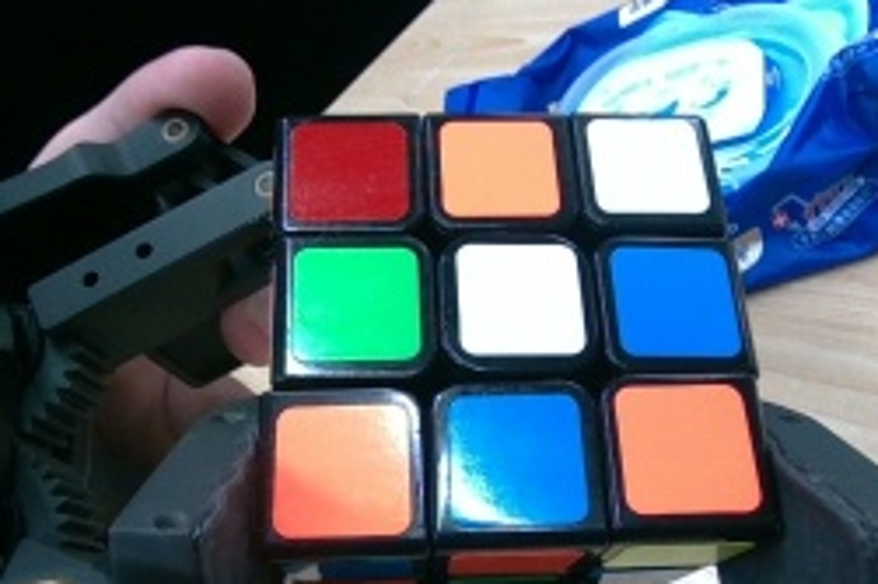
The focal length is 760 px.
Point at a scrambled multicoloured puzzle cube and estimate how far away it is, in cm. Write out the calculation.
Position in the image: (512, 428)
Opposite edges: (274, 353), (750, 353)
Span in pixels = 750 - 274 = 476 px
True span ≈ 5.1 cm
Distance = focal length × true span / span in pixels = 760 × 5.1 / 476 = 8.1 cm
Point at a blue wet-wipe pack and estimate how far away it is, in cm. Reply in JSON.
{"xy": [837, 78], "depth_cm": 20.9}
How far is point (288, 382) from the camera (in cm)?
7.8
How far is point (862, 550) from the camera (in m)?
0.064
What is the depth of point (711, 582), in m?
0.191
